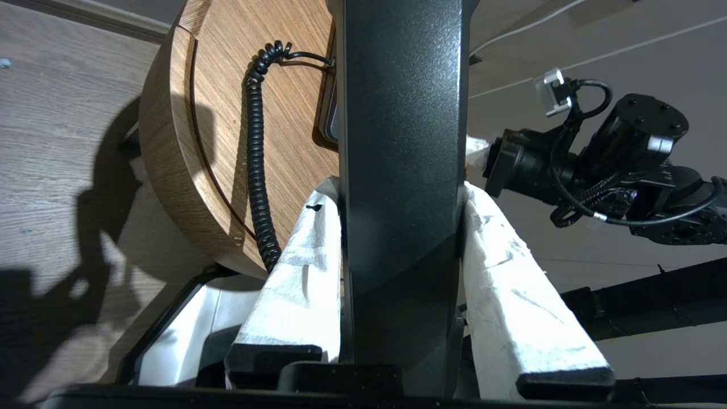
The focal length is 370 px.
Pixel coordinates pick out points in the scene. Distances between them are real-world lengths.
> What is the direct line distance between point [143, 307] and point [48, 63]? Roughly is fine. Use a full sentence.
Going straight from point [143, 307] to point [48, 63] covers 51 cm.
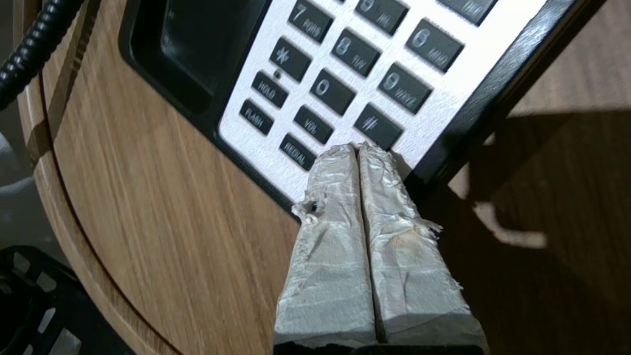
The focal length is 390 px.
> What is the direct line distance between point [322, 341] and point [162, 301]? Roughly is fine. Use a full sentence.
Going straight from point [322, 341] to point [162, 301] covers 19 cm.
